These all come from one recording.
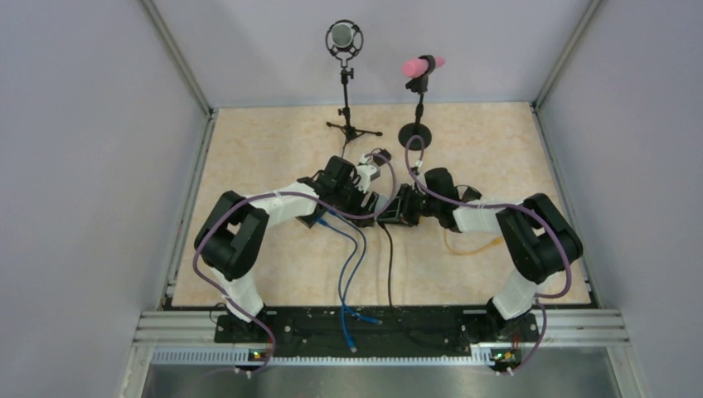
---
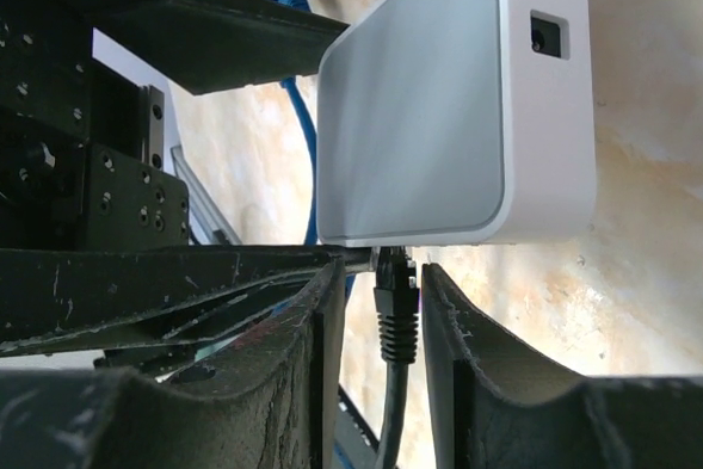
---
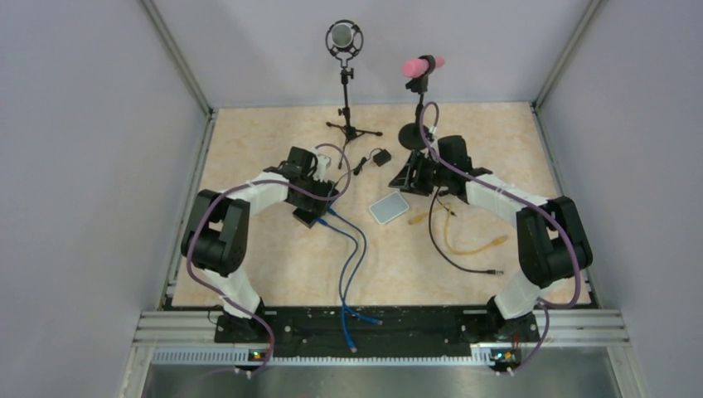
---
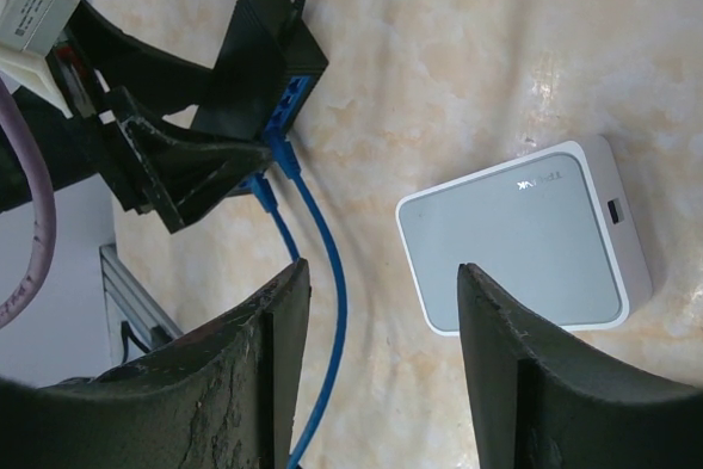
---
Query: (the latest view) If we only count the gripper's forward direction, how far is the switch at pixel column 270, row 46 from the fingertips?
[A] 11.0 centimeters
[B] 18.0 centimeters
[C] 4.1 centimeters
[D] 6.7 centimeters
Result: [B]
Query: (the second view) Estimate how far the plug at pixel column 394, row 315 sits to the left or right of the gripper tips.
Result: 0.3 centimeters to the right
